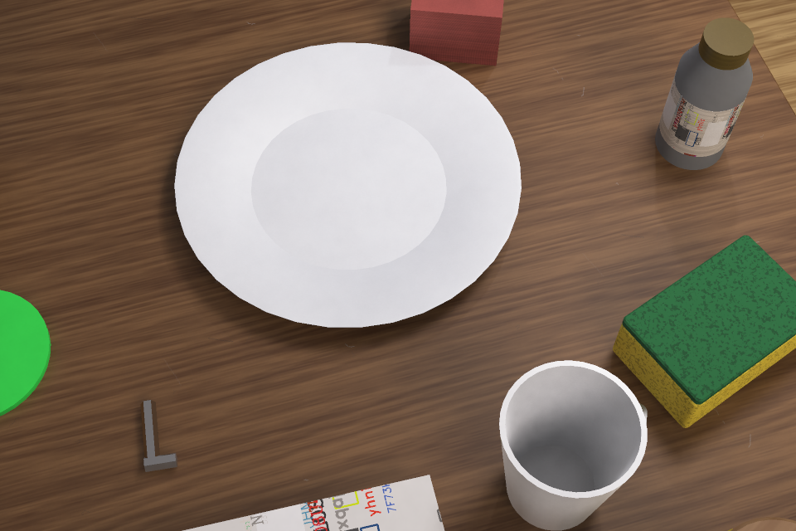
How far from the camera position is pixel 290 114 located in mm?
793

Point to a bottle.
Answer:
(706, 96)

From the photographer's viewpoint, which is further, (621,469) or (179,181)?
(179,181)

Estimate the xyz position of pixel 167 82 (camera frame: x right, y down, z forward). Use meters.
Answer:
(-0.160, -0.126, 0.813)

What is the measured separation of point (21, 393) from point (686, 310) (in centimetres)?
39.0

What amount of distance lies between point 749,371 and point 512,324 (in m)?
0.141

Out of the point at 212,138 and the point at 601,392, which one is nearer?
the point at 601,392

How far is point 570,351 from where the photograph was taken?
2.332 feet

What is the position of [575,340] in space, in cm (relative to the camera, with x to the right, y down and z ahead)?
(10.8, 4.6, 71.5)

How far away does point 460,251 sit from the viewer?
732 millimetres

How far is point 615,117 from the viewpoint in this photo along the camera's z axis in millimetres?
802

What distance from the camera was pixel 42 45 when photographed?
2.720 ft

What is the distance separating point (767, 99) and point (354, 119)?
28.5 centimetres

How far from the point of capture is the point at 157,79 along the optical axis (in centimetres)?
81.5

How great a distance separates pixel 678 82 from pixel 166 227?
0.336m

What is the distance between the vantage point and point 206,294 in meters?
0.728

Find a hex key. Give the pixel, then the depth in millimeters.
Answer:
[152,440], 670 millimeters

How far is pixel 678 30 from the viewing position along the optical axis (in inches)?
33.19

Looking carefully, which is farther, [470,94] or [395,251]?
[470,94]
